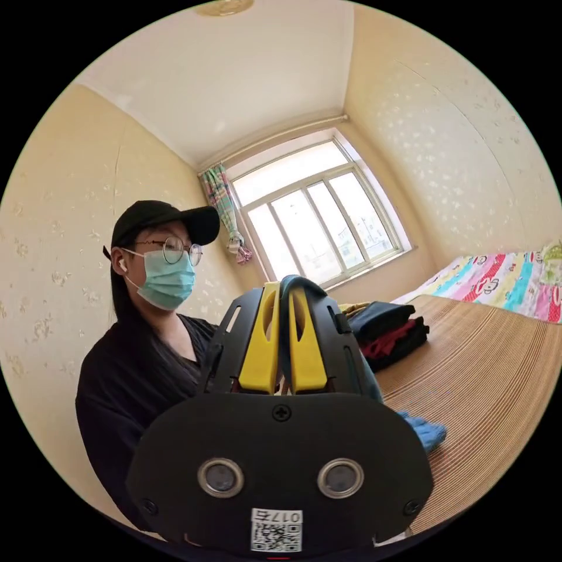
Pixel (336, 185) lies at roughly 203 centimetres from the camera.
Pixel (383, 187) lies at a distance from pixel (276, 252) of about 171 centimetres.
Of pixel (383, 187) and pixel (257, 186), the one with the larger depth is pixel (257, 186).
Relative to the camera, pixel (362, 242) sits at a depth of 201 centimetres.
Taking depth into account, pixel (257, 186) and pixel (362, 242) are 170 centimetres apart.
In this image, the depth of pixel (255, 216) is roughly 221 centimetres.
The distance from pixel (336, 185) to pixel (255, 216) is 125 centimetres.
